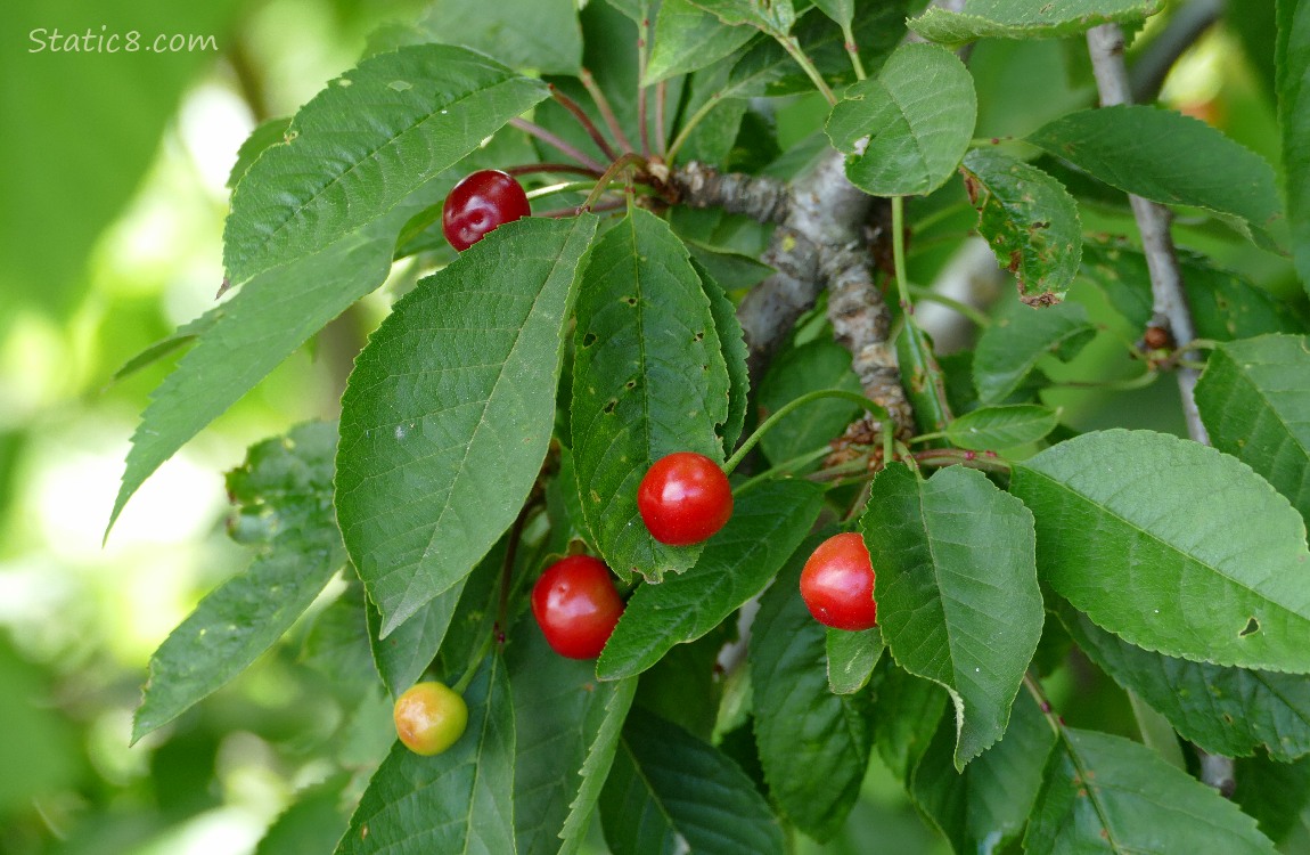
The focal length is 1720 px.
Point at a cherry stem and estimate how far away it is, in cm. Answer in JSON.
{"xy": [788, 409], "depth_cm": 29.4}
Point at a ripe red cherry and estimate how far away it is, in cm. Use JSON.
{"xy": [576, 607], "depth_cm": 30.7}
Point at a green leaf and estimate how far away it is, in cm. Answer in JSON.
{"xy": [455, 412], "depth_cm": 27.9}
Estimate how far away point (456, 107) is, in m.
0.30
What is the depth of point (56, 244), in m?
0.28
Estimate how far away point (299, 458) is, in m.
0.36
